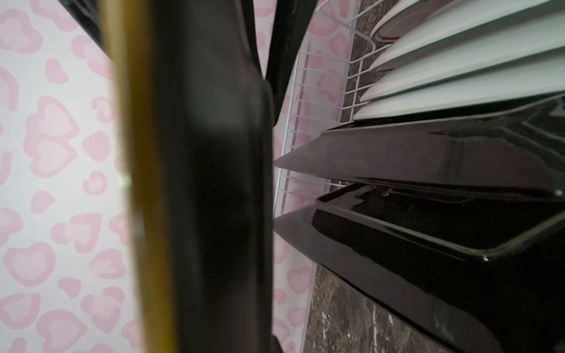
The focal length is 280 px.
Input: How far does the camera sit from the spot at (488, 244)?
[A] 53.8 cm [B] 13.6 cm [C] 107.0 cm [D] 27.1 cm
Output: [B] 13.6 cm
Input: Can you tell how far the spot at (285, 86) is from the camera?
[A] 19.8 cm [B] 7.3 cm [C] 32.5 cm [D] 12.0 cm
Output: [D] 12.0 cm
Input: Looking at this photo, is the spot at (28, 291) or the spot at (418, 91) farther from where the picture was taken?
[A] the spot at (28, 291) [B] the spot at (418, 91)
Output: [A] the spot at (28, 291)
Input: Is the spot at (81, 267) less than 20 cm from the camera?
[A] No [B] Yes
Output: [A] No
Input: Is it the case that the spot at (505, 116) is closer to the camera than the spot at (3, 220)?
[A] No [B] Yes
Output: [B] Yes
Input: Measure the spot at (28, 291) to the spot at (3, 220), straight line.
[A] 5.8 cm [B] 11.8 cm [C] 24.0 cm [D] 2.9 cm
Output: [B] 11.8 cm
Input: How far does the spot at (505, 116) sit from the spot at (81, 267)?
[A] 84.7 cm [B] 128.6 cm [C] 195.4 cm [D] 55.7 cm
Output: [D] 55.7 cm
